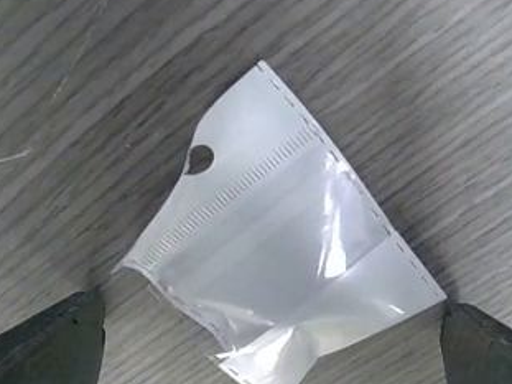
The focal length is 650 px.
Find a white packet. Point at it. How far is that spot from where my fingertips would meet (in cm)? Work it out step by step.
Where the fingertips would meet: pixel (270, 316), depth ≈ 14.9 cm
White packet: pixel (270, 246), depth ≈ 14.1 cm
Forward = object depth − fingertip depth = 14.1 − 14.9 = -0.8 cm
Right of the fingertips ≈ 0.0 cm
Down from the fingertips ≈ -1.6 cm
Straight-line distance = √(forward² + right² + down²) = √((-0.8)² + 0.0² + (-1.6)²) = 1.8 cm
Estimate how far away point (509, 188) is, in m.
0.139
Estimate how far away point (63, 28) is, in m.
0.125
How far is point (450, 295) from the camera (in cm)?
15.1
